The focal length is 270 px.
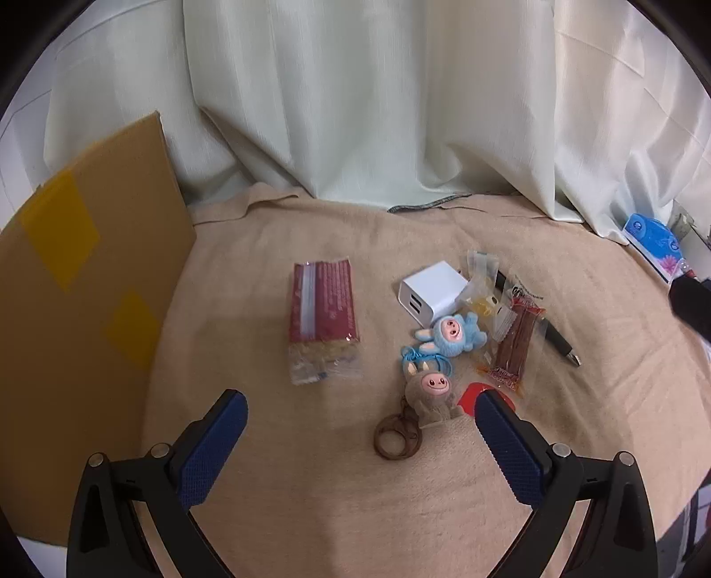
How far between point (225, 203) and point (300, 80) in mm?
188

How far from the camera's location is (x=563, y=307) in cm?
21.6

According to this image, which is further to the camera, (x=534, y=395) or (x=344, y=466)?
(x=534, y=395)

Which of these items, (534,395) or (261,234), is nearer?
(534,395)

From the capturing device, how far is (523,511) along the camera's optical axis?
11.6 centimetres

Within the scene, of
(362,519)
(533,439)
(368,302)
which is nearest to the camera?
(533,439)

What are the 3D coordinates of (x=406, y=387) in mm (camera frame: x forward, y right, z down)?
(165, 29, 48)

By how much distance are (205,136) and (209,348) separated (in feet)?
0.808

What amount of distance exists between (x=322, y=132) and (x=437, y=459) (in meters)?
0.320

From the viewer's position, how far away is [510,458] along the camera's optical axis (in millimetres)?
71

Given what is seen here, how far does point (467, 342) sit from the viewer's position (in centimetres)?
17.9

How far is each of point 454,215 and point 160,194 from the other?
321 millimetres

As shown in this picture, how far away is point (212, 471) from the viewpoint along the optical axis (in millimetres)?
69

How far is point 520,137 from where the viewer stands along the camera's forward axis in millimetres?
211

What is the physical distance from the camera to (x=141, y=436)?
0.456 feet

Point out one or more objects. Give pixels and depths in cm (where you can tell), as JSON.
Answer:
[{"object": "box", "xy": [85, 284]}, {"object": "meat-stick pack", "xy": [513, 347], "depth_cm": 18.2}, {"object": "brown plush keyring", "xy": [429, 391]}, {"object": "small red tag", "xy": [473, 394]}, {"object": "red snack pack", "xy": [322, 311], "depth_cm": 16.8}, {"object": "blue plush", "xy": [453, 334], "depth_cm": 17.7}]

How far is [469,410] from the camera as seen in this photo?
164 mm

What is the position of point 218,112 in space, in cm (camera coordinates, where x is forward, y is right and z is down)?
(19.7, -14.5, -20.2)
